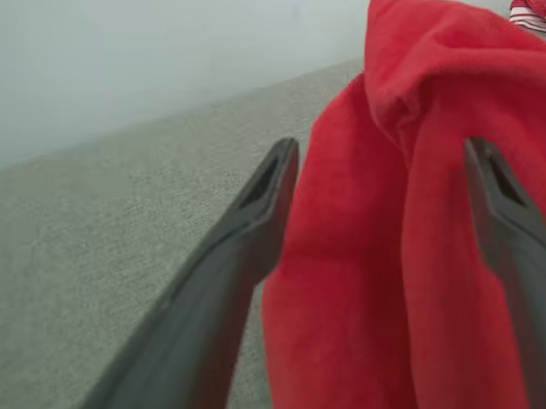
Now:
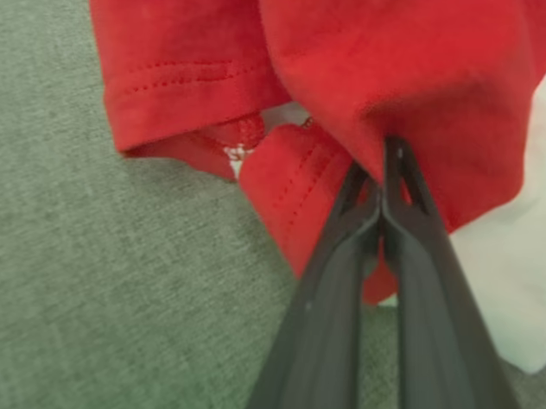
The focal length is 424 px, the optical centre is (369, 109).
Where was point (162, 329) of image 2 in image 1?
out of view
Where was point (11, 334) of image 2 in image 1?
out of view
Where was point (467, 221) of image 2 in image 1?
out of view
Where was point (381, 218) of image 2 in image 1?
out of view
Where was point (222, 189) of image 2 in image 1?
out of view
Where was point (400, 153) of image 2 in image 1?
out of view
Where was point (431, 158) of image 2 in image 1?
out of view
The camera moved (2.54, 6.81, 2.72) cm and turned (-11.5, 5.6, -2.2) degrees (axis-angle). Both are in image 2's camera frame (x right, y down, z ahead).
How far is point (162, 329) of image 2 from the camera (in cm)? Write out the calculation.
In image 1: out of view, so can't triangulate
Estimated depth ≈ 10.1 cm
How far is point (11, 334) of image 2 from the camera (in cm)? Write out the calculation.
In image 1: out of view, so can't triangulate
Estimated depth ≈ 9.5 cm
